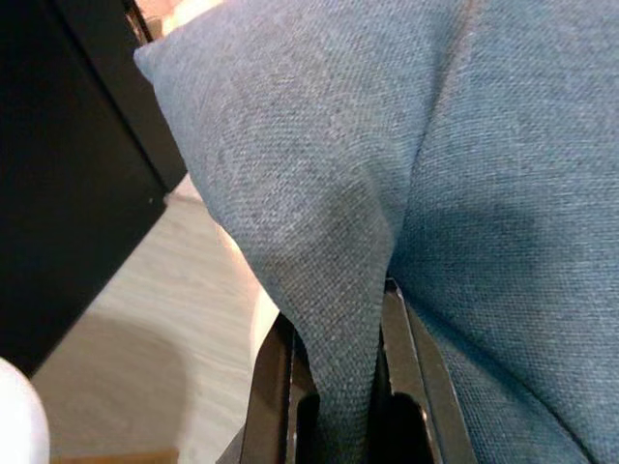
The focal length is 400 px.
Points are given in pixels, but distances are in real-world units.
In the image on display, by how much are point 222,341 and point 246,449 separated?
0.876m

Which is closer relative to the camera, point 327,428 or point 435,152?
point 327,428

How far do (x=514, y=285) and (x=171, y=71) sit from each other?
11.4 cm

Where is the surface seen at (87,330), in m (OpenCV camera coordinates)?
(-0.539, 0.237, 0.935)

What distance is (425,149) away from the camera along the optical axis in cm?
9.5

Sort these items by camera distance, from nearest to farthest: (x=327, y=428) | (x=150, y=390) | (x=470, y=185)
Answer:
1. (x=327, y=428)
2. (x=470, y=185)
3. (x=150, y=390)

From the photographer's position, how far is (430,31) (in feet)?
0.313

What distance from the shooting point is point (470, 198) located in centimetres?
9.3

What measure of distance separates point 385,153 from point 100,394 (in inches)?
39.19

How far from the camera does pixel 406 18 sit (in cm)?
9.4

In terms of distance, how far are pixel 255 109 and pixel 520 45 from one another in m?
0.067

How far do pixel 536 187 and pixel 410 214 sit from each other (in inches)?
1.13

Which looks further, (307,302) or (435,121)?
(435,121)

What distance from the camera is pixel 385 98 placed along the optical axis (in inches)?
3.45

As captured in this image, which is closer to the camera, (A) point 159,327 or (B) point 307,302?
(B) point 307,302

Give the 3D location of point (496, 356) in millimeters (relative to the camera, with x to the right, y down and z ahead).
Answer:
(44, 30, 95)

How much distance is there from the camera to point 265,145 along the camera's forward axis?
0.259 ft

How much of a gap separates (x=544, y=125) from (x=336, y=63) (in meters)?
0.051

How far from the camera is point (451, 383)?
6.6 cm

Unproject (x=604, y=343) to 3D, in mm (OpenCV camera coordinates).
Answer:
(65, 25, 88)

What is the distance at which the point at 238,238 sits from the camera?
74 millimetres

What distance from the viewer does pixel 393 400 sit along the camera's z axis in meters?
0.065

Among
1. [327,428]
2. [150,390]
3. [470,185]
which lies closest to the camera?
[327,428]
